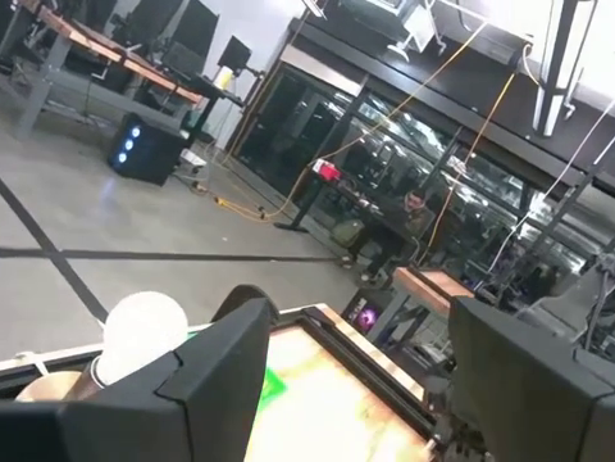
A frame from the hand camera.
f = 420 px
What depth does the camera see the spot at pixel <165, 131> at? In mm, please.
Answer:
The spot at pixel <165, 131> is at a depth of 3631 mm.
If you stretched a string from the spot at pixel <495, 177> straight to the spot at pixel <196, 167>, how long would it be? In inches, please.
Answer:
The distance of the spot at pixel <495, 177> from the spot at pixel <196, 167> is about 123.2 in.
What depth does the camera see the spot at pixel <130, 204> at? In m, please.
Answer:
Along the camera's viewing axis, the spot at pixel <130, 204> is 3.155 m out.
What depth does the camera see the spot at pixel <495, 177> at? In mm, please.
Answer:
The distance from the camera to the spot at pixel <495, 177> is 3935 mm.
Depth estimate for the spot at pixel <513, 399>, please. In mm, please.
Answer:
Relative to the camera, the spot at pixel <513, 399> sits at a depth of 76 mm.
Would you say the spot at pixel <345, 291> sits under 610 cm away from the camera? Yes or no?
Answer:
Yes.
